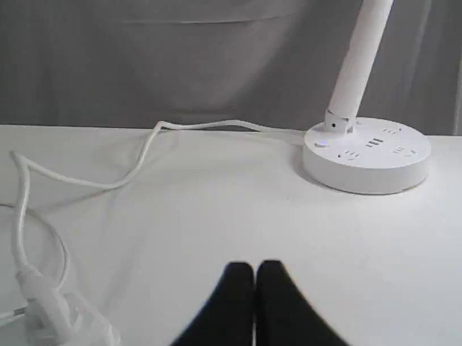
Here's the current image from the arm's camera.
**On which side, left or right, of the fingers is the white plug at (44, 313)?**
left

**how far forward along the approach axis is the white plug at (44, 313) relative to the finger tips**
approximately 17.6 centimeters

**Tell me the up/down offset of the white plug at (44, 313) relative to the end effector's line of sight in the wrist image.**
12.6 centimeters down

